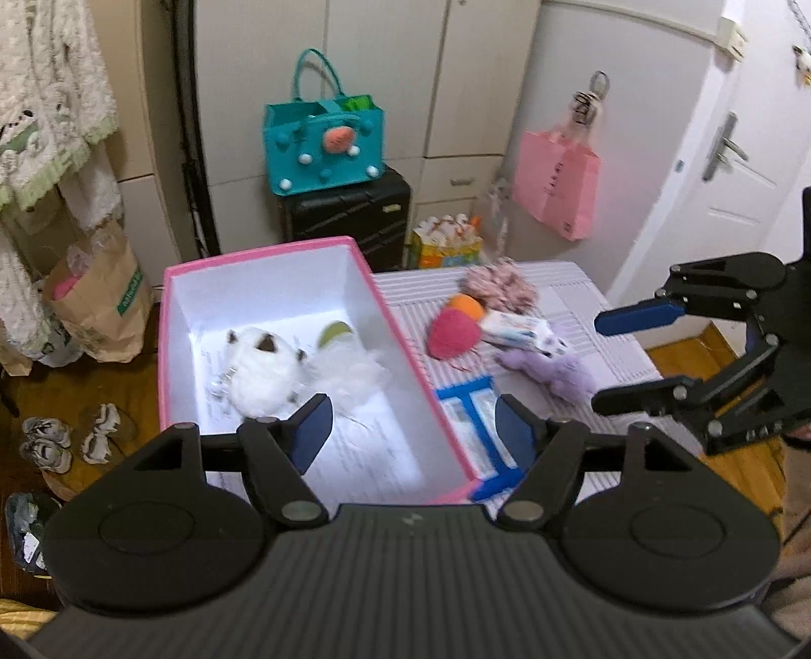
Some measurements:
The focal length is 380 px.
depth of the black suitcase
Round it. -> 38 inches
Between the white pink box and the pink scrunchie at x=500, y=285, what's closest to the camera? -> the white pink box
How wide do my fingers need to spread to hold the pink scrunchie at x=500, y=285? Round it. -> 4 inches
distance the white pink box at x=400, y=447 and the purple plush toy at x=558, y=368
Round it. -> 8 inches
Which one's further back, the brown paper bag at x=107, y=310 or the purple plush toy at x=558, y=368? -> the brown paper bag
